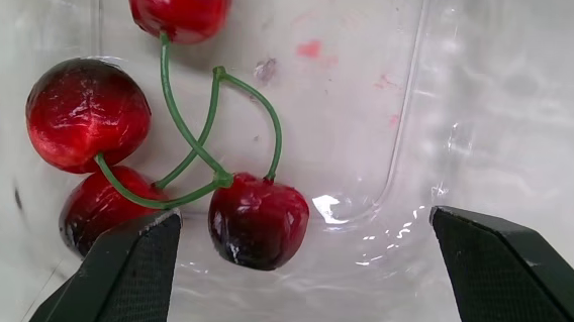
Operator: From the camera's view, which side of the cherry at (88, 110) should you push, right or left, to slide it away from the green stem at (225, 76)?
Robot: right
Operator: If the image is cropped to the columns between its right edge and the green stem at (225, 76)'s center, is the cherry at (88, 110)'s center inside the crop?
Robot: no
